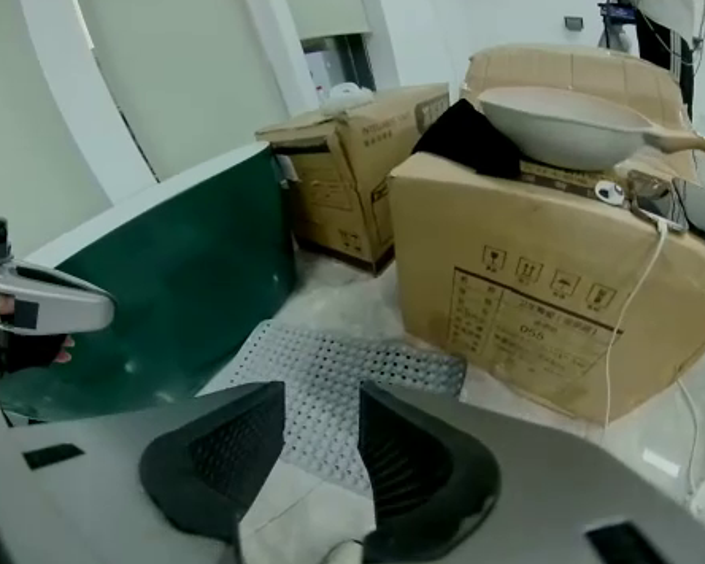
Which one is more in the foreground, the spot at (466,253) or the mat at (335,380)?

the spot at (466,253)

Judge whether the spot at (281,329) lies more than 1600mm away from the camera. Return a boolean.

false

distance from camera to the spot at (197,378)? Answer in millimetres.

621mm

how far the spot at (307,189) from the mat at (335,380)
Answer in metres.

0.599m

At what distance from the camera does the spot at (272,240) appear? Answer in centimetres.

68.6cm

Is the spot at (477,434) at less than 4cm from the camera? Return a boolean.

false

